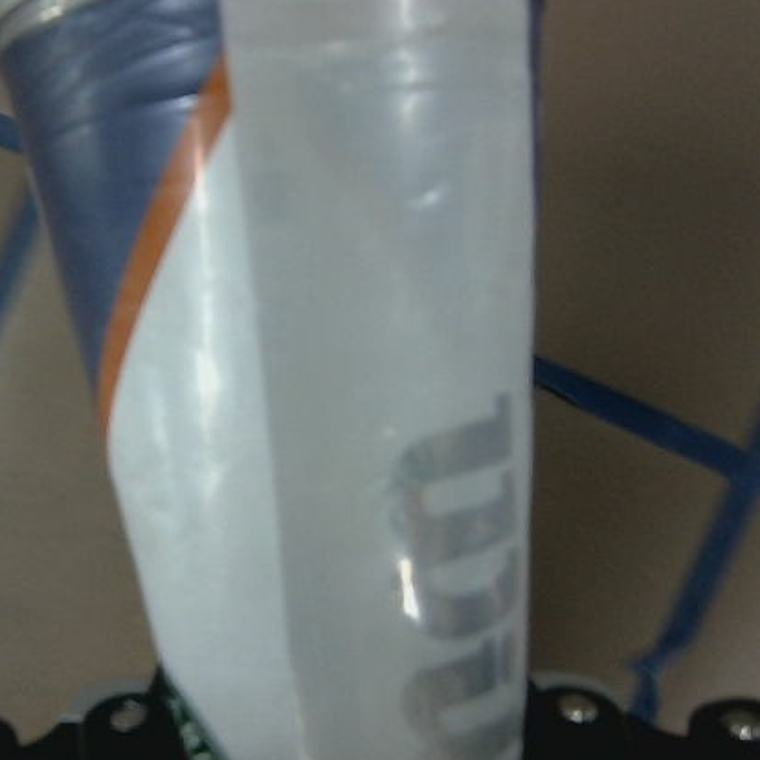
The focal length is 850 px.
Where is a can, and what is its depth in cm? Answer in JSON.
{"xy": [276, 98], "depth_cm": 13.5}
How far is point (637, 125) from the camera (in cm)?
26.0
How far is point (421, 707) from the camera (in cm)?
13.4
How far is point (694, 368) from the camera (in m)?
0.260
